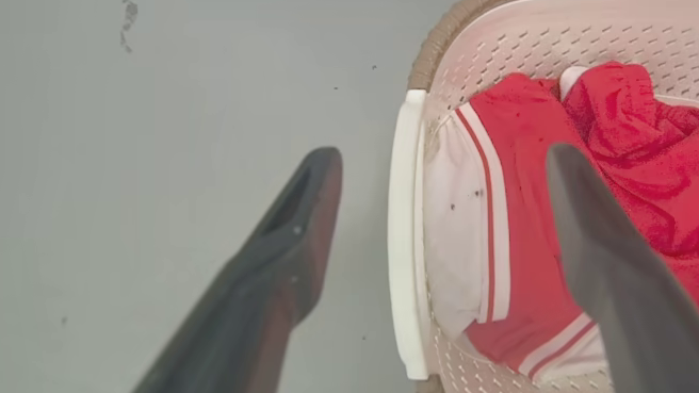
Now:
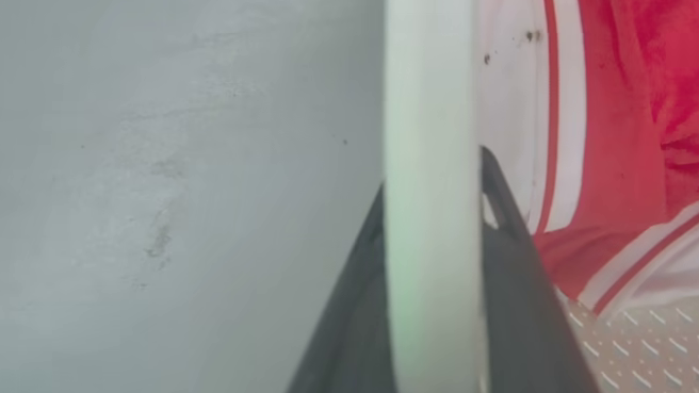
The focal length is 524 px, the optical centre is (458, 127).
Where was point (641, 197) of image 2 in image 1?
moved
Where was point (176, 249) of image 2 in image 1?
out of view
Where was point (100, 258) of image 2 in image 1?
out of view
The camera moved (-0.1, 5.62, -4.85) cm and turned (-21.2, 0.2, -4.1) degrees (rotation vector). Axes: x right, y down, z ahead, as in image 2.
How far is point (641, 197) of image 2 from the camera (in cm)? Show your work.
In image 1: it moved, so can't triangulate
Depth by eye ≈ 21.0 cm
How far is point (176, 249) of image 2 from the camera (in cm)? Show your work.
In image 1: out of view, so can't triangulate
Depth by eye ≈ 25.3 cm
